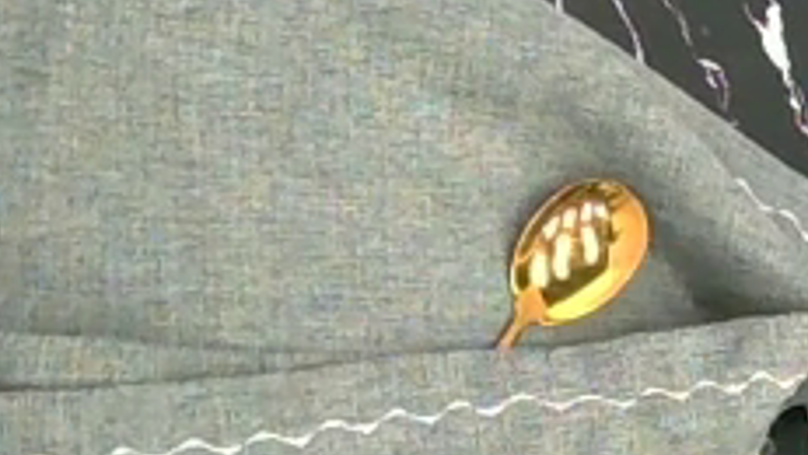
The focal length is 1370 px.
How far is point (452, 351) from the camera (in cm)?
44.6
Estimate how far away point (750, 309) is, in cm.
49.9
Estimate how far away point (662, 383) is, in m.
0.458
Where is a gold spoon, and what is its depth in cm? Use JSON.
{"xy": [585, 239], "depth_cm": 46.4}
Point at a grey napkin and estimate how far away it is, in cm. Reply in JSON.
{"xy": [197, 159], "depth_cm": 42.6}
